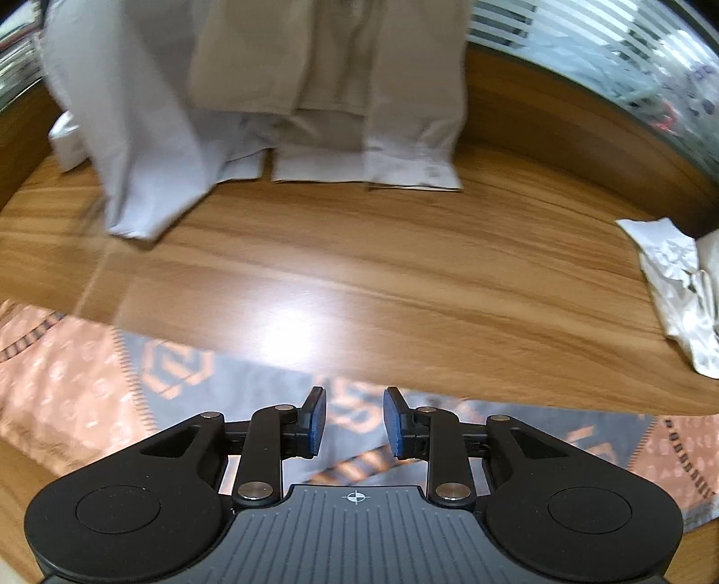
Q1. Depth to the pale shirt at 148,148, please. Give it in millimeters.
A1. About 259 millimeters.

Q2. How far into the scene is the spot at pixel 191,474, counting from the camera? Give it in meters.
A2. About 0.061 meters.

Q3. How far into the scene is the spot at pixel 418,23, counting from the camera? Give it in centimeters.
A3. About 23.1 centimeters.

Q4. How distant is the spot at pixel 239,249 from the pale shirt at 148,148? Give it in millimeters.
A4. About 156 millimeters.

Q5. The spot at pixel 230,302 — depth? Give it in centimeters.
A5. About 23.5 centimeters.

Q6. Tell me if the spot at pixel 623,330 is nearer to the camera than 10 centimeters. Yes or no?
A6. No.

